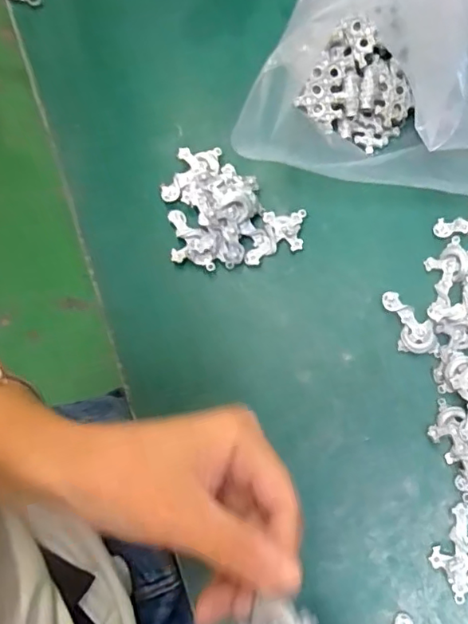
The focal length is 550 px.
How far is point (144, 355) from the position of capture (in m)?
0.37

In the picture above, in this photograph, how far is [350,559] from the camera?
309 mm

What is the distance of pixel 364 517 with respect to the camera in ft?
1.03

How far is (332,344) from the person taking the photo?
35.1 centimetres

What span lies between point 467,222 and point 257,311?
15.6 cm

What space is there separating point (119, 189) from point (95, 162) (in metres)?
0.03

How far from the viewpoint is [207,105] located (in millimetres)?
429

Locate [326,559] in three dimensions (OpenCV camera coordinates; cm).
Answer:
(5.6, 14.4, 31.1)

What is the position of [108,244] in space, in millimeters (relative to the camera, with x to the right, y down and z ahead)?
(-81, -45, 402)

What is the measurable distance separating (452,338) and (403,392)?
47 millimetres

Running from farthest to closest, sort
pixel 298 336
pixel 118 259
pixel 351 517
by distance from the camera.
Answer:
pixel 118 259 > pixel 298 336 > pixel 351 517

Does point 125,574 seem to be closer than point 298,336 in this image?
No

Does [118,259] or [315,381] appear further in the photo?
[118,259]

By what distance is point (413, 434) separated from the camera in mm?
323

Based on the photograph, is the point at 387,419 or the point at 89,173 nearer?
the point at 387,419

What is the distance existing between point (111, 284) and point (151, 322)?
0.131 ft

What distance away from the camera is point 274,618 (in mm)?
204

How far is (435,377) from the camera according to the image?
33.2 cm

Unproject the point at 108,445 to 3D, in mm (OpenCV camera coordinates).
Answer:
(-49, 56, 241)

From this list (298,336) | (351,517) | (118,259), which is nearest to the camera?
(351,517)

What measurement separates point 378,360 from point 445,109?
0.16 metres

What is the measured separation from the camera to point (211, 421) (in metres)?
0.24

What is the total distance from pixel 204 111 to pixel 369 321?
8.01 inches
